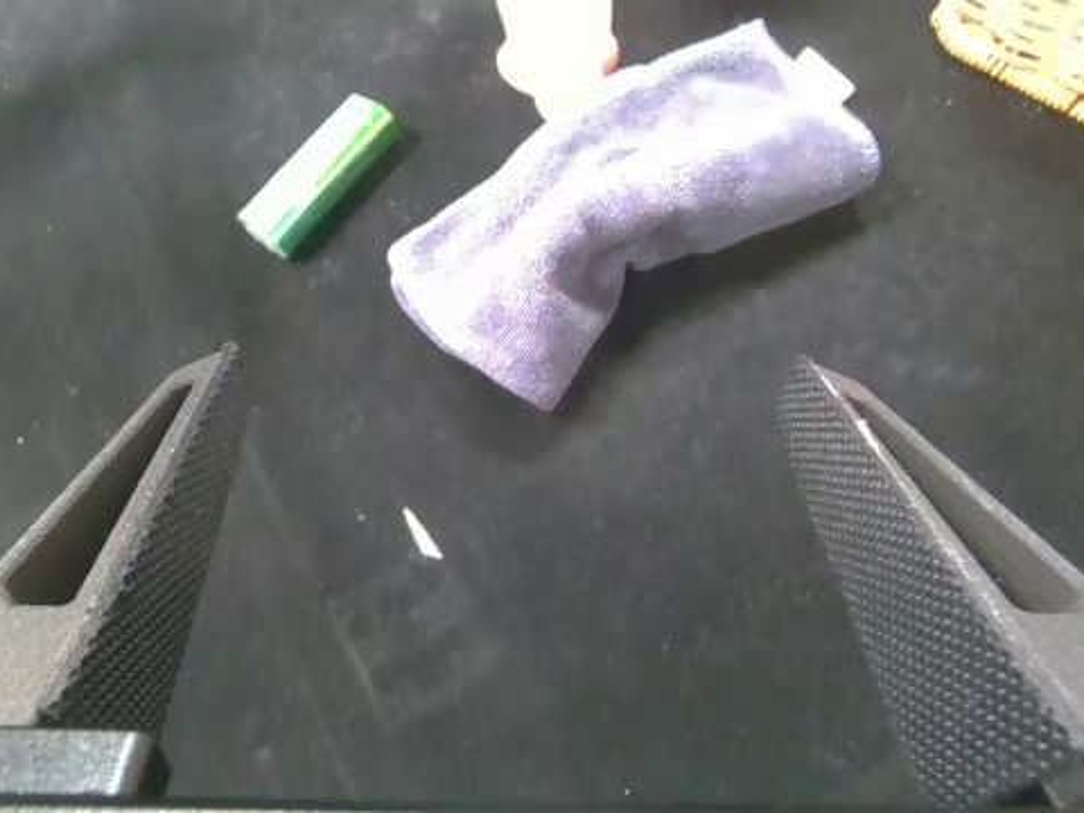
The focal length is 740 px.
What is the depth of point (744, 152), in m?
0.248
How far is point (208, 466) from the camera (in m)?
0.109
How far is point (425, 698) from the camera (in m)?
0.242
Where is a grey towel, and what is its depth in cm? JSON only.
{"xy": [712, 150], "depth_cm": 24.9}
